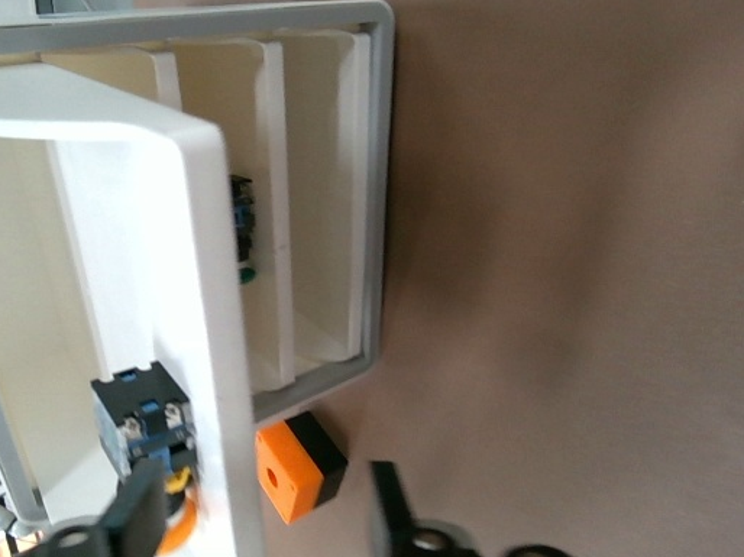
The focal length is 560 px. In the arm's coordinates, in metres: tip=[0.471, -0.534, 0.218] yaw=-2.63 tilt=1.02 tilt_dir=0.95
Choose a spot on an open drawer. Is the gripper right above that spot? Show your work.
Open drawer: pixel (216, 304)
Going straight down, the gripper lands at: (647, 302)
Offset right in the image ≈ -0.034 m
Offset up in the image ≈ 0.051 m
Image right, in the arm's axes = (cos(yaw), sin(yaw)) = (cos(-2.63), sin(-2.63)) = (-0.872, -0.490)
Image up, in the arm's axes = (-sin(yaw), cos(yaw)) = (0.490, -0.872)
Move = offset right × image right + offset up × image up = -0.034 × (-0.872, -0.490) + 0.051 × (0.490, -0.872) = (0.055, -0.028) m
Goal = tip + move = (0.471, -0.534) + (0.055, -0.028) = (0.526, -0.562) m
Length of the move = √(0.055² + (-0.028)²) = 0.062 m
Lined up (within 0.02 m)? 0.062 ≥ 0.02, so no
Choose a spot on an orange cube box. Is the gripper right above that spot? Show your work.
Orange cube box: pixel (298, 469)
Going straight down, the gripper lands at: (647, 302)
Offset right in the image ≈ -0.250 m
Offset up in the image ≈ -0.275 m
Image right, in the arm's axes = (cos(yaw), sin(yaw)) = (cos(-2.63), sin(-2.63)) = (-0.872, -0.490)
Image up, in the arm's axes = (-sin(yaw), cos(yaw)) = (0.490, -0.872)
Move = offset right × image right + offset up × image up = -0.250 × (-0.872, -0.490) + (-0.275) × (0.490, -0.872) = (0.083, 0.362) m
Goal = tip + move = (0.471, -0.534) + (0.083, 0.362) = (0.554, -0.172) m
Length of the move = √(0.083² + 0.362²) = 0.371 m
Lined up (within 0.02 m)? 0.371 ≥ 0.02, so no
